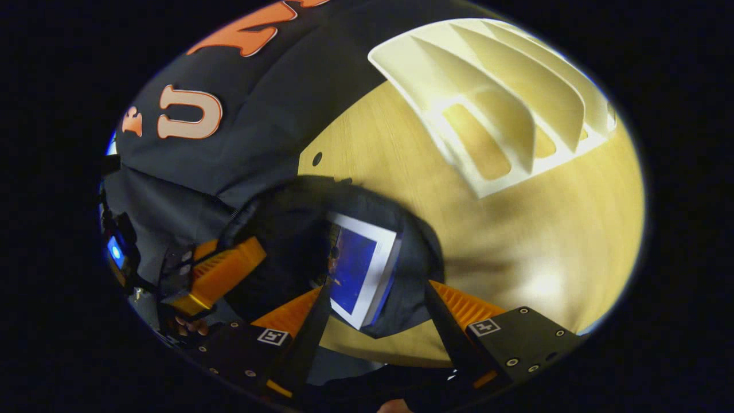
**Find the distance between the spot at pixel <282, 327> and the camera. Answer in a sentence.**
The camera is 7.9 cm from the spot at pixel <282, 327>.

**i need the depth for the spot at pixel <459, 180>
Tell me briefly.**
24.7 cm, roughly.

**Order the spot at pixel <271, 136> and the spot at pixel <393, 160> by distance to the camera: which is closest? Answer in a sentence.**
That would be the spot at pixel <393, 160>.

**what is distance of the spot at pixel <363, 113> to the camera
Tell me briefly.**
About 44.4 cm from the camera.

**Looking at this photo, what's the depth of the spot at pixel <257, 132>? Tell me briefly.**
Approximately 48.3 cm.

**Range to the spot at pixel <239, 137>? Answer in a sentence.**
It's about 47.1 cm away.

